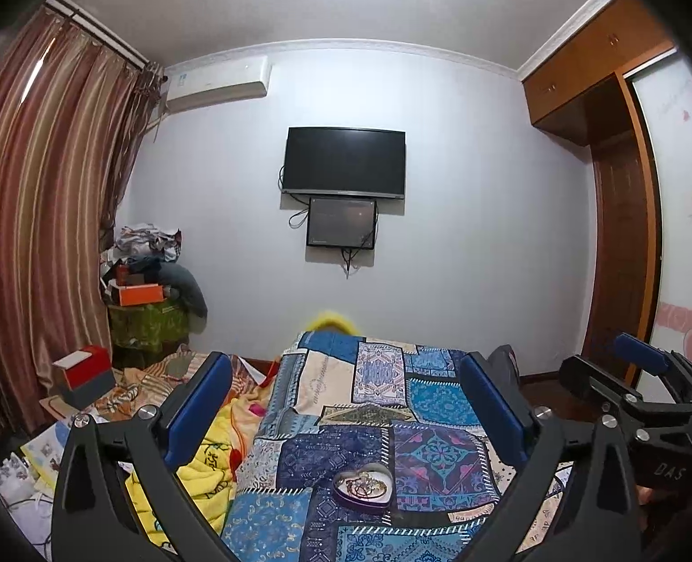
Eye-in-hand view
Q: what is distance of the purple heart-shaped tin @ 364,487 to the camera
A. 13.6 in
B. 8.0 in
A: A. 13.6 in
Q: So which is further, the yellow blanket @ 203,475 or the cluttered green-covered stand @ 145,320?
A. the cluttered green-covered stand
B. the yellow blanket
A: A. the cluttered green-covered stand
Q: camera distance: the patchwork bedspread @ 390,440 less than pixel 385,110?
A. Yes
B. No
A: A. Yes
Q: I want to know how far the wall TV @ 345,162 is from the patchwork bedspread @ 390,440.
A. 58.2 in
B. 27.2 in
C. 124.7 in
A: A. 58.2 in
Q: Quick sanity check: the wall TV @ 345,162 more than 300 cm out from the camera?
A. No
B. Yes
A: A. No
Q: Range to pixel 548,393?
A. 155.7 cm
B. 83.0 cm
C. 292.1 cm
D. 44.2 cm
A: A. 155.7 cm
